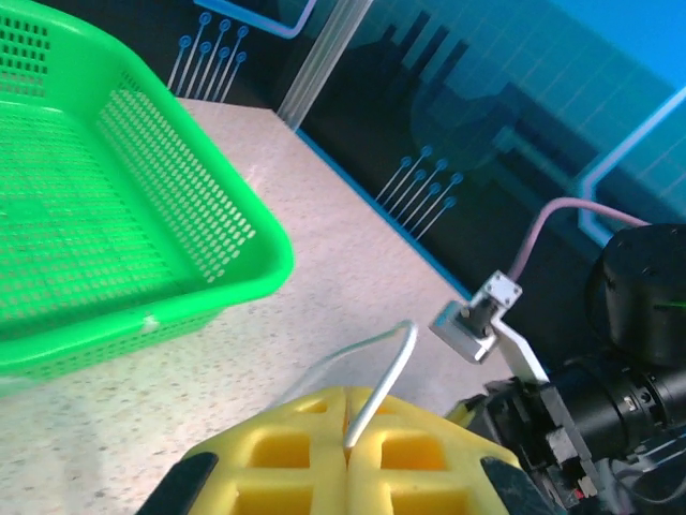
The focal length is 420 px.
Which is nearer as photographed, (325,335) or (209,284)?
(209,284)

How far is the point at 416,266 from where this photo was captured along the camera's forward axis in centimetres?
68.5

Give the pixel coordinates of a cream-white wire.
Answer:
[396,373]

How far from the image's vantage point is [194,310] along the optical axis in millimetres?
244

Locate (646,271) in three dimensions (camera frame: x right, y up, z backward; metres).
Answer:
(0.159, -0.008, -0.215)

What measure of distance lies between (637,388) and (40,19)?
1.871 feet

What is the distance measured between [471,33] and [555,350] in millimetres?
532

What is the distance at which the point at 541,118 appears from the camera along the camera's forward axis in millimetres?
635

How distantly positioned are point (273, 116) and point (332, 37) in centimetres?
18.1

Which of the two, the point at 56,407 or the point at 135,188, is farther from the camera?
the point at 135,188

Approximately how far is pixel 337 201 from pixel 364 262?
14.3cm

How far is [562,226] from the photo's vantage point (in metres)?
0.648

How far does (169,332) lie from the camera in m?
0.294

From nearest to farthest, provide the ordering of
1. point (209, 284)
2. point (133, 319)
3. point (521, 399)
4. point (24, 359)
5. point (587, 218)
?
1. point (24, 359)
2. point (133, 319)
3. point (521, 399)
4. point (209, 284)
5. point (587, 218)

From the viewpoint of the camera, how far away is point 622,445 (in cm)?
23.5

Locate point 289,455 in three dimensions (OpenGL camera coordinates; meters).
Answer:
(-0.009, -0.035, -0.072)

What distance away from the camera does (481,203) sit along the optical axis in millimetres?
705

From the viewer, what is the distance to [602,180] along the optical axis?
23.95 inches
